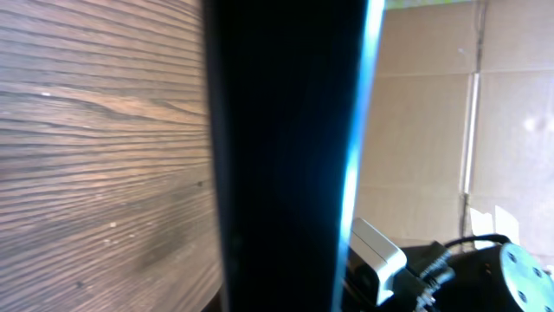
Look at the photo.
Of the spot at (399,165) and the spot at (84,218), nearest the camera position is the spot at (84,218).
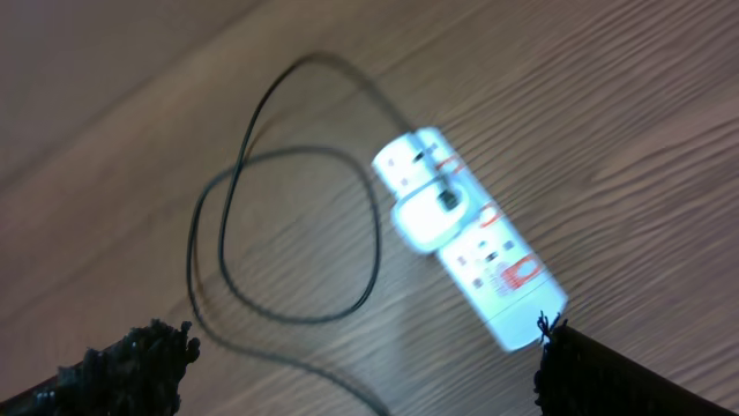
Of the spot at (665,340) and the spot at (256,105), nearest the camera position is the spot at (665,340).
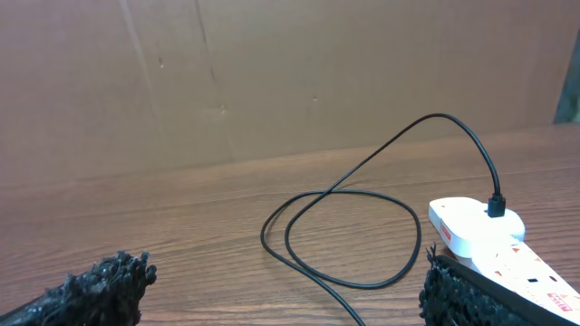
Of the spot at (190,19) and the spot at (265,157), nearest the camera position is the spot at (190,19).
